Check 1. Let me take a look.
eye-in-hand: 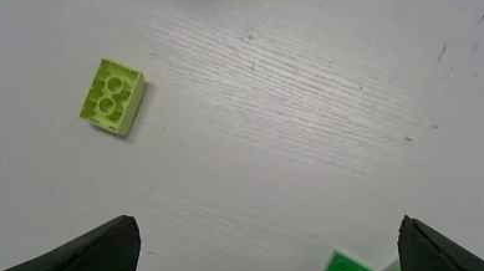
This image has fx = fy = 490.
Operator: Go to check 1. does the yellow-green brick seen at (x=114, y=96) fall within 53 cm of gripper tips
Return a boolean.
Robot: True
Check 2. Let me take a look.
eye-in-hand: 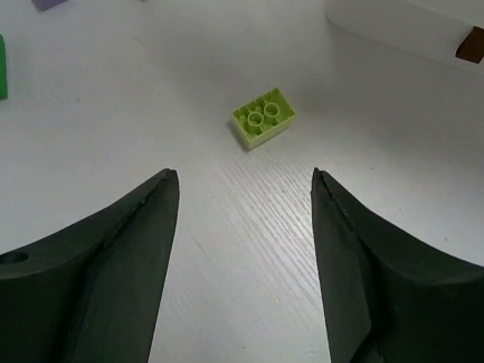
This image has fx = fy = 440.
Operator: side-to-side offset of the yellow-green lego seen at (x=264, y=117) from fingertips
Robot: Right: 0.6 cm.
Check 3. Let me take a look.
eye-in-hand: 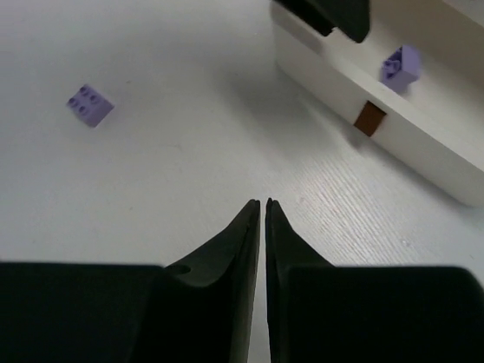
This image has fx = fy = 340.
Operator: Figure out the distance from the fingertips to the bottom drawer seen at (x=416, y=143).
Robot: 19.3 cm.
